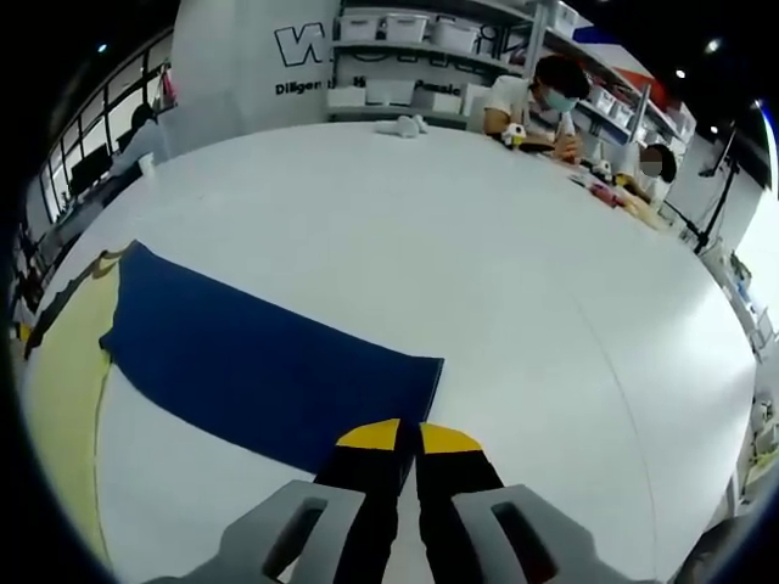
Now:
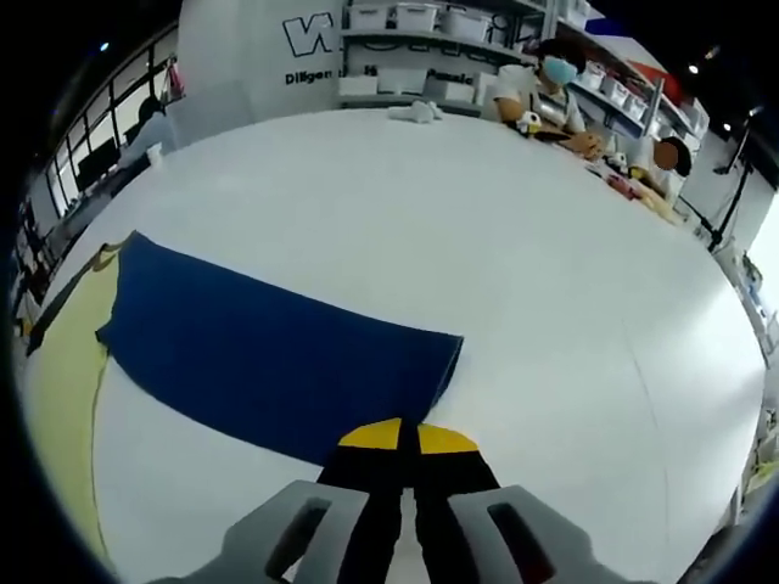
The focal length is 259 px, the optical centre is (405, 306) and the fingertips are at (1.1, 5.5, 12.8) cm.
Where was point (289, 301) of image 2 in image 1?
[280, 316]
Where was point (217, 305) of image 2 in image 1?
[213, 318]
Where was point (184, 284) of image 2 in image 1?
[180, 296]
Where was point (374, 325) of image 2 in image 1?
[359, 342]
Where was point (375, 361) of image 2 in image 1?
[361, 376]
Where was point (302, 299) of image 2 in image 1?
[292, 315]
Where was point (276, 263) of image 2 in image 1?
[267, 278]
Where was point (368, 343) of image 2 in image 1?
[354, 359]
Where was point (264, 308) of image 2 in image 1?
[257, 322]
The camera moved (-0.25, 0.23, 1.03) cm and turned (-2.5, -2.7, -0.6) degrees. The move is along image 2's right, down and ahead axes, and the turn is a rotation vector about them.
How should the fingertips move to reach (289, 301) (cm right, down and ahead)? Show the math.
In image 1: (280, 316)
Lens distortion: small
Corrected for the turn = (280, 316) rotated by (2.5, 2.7, 0.6) degrees = (295, 303)
Parallax in x = 295 - 289 = 6 px, too small to triangulate
Depth ≈ 14.7 cm
Right of the camera ≈ -7.1 cm
Down from the camera ≈ -0.3 cm
From the fingertips = (right, down, depth) - fingertips = (-7.1, -0.3, 14.7) - (1.1, 5.5, 12.8) = (-8.2, -5.8, 1.9) cm
Between the fingers? no
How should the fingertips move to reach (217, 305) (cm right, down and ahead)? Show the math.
In image 1: (213, 318)
Lens distortion: too large to triangulate
Depth ≈ 13.9 cm
Right of the camera ≈ -12.6 cm
Down from the camera ≈ 0.0 cm
From the fingertips = (right, down, depth) - fingertips = (-12.6, 0.0, 13.9) - (1.1, 5.5, 12.8) = (-13.7, -5.5, 1.1) cm
Between the fingers? no
